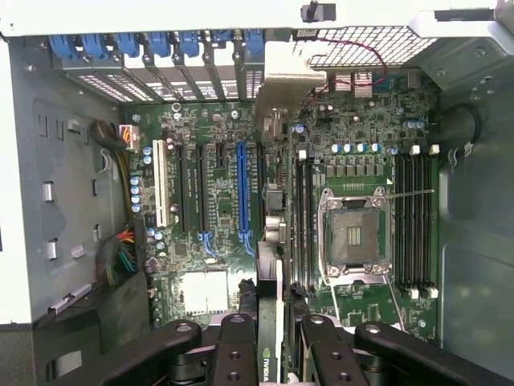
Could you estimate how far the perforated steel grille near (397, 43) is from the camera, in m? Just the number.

0.233

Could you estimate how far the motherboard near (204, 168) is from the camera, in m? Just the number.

0.324

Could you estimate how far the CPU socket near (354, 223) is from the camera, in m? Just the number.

0.330

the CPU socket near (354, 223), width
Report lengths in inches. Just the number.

3.0

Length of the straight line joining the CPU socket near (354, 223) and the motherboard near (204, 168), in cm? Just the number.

16.6

